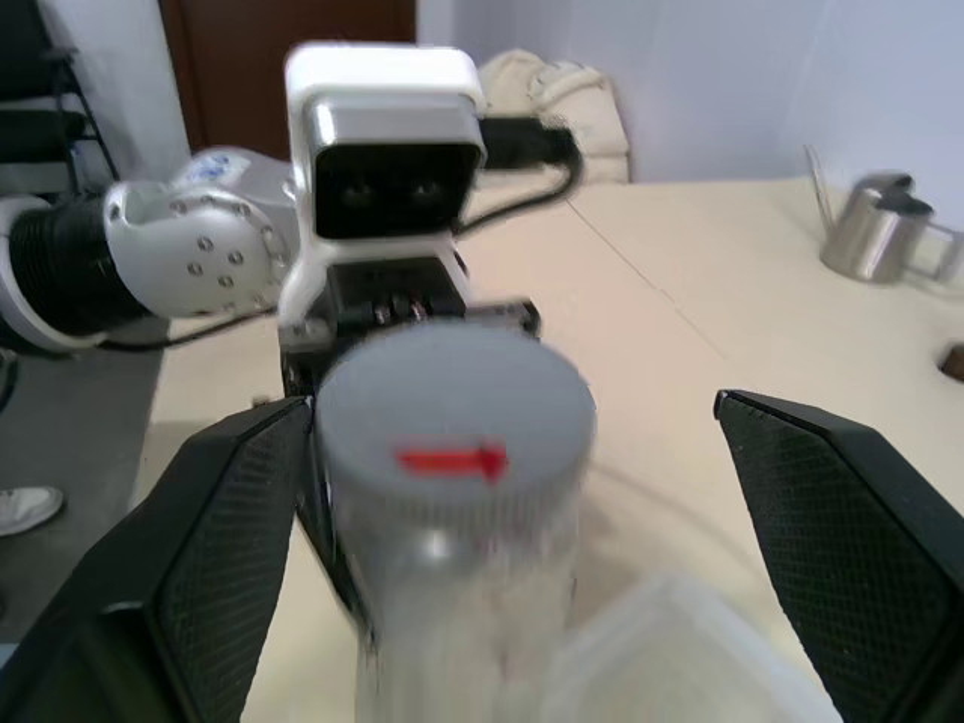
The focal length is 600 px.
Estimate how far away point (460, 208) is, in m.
0.165
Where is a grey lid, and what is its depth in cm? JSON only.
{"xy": [433, 392], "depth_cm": 10.0}
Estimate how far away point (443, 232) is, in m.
0.176
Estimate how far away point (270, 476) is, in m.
0.084
